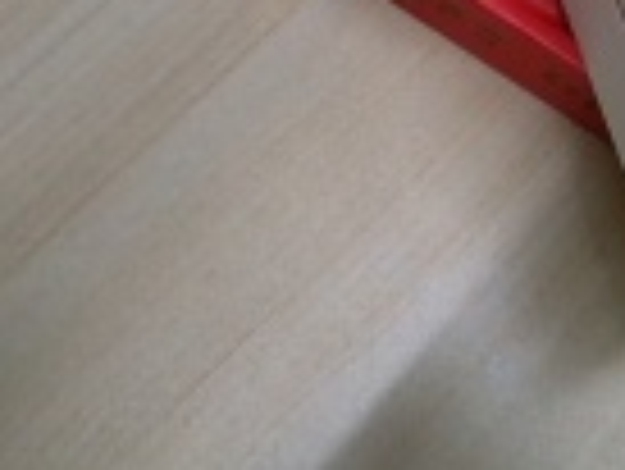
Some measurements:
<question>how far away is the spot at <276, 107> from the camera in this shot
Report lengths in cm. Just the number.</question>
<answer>13.1</answer>
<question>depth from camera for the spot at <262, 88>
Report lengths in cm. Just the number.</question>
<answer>13.1</answer>
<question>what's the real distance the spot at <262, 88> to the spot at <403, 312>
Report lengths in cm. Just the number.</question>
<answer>3.5</answer>
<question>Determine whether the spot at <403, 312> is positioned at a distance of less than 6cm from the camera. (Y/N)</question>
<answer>N.</answer>
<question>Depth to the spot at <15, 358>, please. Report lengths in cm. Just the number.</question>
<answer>11.3</answer>
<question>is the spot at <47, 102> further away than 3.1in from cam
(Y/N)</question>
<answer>Y.</answer>
